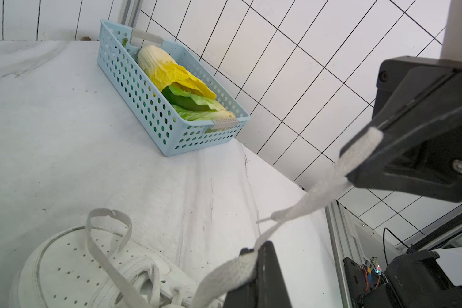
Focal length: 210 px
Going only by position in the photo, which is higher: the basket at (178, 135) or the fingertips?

The basket at (178, 135).

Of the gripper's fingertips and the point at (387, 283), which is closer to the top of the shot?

The gripper's fingertips.

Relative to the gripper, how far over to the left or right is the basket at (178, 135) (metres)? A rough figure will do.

Left 0.10 m.

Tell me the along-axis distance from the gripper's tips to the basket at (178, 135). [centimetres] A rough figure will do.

23 cm.

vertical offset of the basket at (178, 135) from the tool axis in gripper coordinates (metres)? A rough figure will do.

Down 0.05 m.

